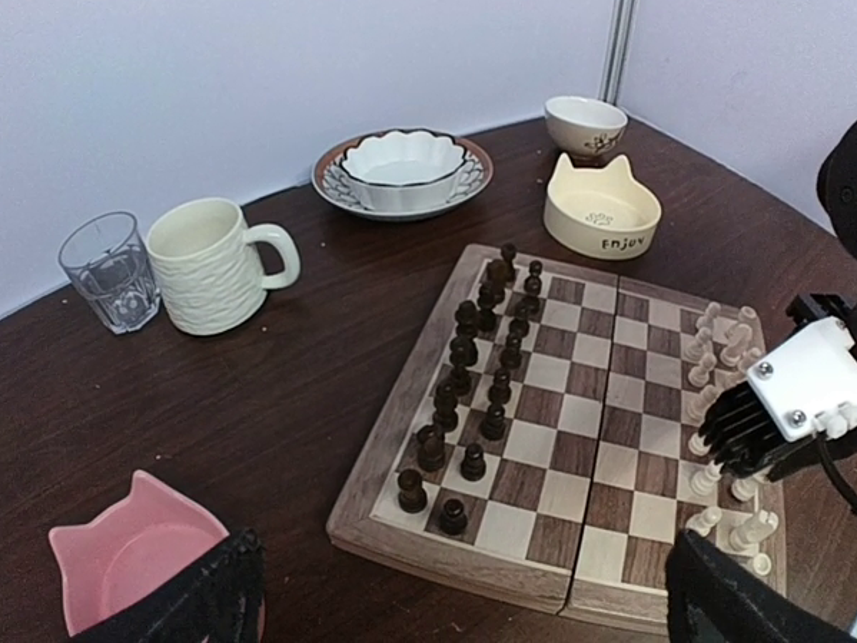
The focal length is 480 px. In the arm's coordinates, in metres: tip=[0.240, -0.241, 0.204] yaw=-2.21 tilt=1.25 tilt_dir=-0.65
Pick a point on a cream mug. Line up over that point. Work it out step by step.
Cream mug: at (213, 265)
Spot straight below the gripper: below the image
Error right in the image ~ -0.199 m
Error up in the image ~ 0.248 m
Image right, in the arm's axes = (cos(yaw), sin(yaw)) = (cos(-2.21), sin(-2.21)) = (-0.597, -0.803)
Image up, in the arm's axes = (-sin(yaw), cos(yaw)) = (0.803, -0.597)
Move = error right * image right + error up * image up = -0.199 * (-0.597, -0.803) + 0.248 * (0.803, -0.597) = (0.318, 0.012) m
Goal = tip + move = (0.240, -0.241) + (0.318, 0.012) = (0.558, -0.229) m
Distance to move = sqrt(0.318**2 + 0.012**2) = 0.318 m
Already lined up (within 0.02 m)? 0.318 >= 0.02, so no
